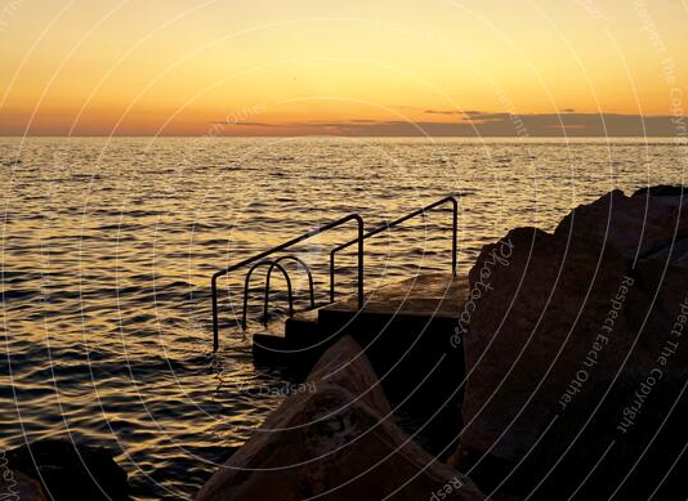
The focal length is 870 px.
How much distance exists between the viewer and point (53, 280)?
77.3 ft

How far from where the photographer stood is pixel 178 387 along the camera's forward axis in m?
13.8

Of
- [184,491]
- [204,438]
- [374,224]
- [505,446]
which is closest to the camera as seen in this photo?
[505,446]

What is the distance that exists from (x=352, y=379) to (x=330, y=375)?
17cm

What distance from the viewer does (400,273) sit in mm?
23644

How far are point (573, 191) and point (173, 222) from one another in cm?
3330

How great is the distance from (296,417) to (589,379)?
244 centimetres

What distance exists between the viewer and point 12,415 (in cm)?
1186

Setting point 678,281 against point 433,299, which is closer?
point 678,281

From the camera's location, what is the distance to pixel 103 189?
68.2 m

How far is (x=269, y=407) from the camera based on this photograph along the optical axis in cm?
1255

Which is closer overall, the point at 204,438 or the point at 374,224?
the point at 204,438

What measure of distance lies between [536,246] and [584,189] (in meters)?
59.3

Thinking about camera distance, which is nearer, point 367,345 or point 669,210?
point 669,210

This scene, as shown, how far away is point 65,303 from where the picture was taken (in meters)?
20.1

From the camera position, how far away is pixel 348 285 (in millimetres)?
21788

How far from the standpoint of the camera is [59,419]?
11.8 m

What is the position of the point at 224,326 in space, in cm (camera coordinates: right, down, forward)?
(-250, 160, 1809)

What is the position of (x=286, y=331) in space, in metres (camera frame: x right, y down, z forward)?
(-0.97, 1.37, 14.55)

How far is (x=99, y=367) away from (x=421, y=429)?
657cm

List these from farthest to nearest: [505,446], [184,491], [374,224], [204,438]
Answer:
1. [374,224]
2. [204,438]
3. [184,491]
4. [505,446]

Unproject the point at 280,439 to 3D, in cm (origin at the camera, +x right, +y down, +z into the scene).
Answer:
(-42, 125, 567)

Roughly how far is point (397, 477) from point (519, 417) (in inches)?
81.0
